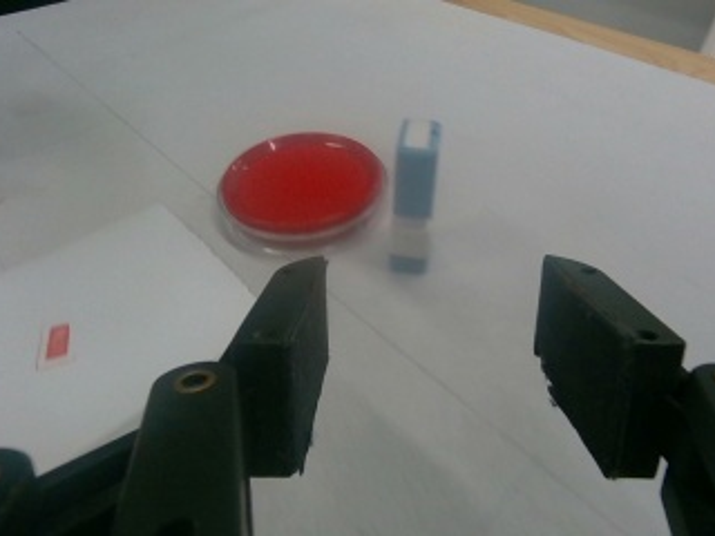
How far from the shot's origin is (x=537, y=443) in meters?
0.151

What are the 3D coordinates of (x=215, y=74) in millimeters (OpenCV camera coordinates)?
(-98, -135, 345)

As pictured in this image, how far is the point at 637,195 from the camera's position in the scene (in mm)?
231

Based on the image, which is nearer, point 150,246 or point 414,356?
point 414,356

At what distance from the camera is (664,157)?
0.825 feet

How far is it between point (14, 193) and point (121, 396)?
15.4 centimetres

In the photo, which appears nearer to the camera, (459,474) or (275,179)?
(459,474)

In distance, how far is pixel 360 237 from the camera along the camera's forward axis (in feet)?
0.725

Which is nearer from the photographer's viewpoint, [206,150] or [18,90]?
[206,150]

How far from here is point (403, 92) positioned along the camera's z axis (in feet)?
1.031

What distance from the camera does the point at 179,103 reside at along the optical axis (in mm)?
318

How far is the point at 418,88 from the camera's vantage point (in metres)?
0.318

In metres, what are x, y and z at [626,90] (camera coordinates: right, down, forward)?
(0.175, -0.116, 0.303)

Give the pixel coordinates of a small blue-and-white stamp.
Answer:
(416, 195)

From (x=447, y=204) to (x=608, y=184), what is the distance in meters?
0.085

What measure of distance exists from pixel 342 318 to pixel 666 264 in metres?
0.139

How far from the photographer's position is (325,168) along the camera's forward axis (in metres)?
0.238

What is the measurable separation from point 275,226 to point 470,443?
0.380 ft
